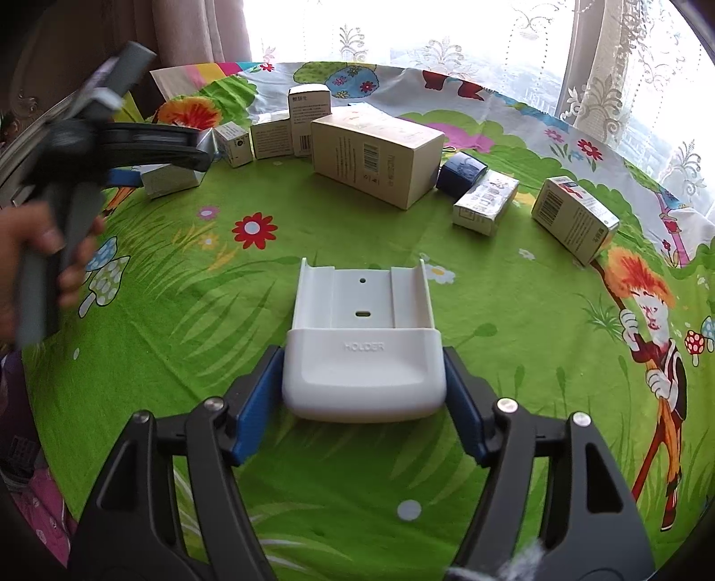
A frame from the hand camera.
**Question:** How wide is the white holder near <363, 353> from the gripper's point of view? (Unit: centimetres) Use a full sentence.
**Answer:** The width across the white holder near <363, 353> works out to 6.1 cm.

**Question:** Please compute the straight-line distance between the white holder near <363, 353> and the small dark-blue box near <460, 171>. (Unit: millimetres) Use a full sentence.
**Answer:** A string stretched from the white holder near <363, 353> to the small dark-blue box near <460, 171> would measure 167 mm.

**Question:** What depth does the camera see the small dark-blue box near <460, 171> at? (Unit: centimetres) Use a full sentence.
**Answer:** The small dark-blue box near <460, 171> appears at a camera distance of 19.6 cm.

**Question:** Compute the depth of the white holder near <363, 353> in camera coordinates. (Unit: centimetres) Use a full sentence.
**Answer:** The distance from the camera to the white holder near <363, 353> is 9.9 cm.

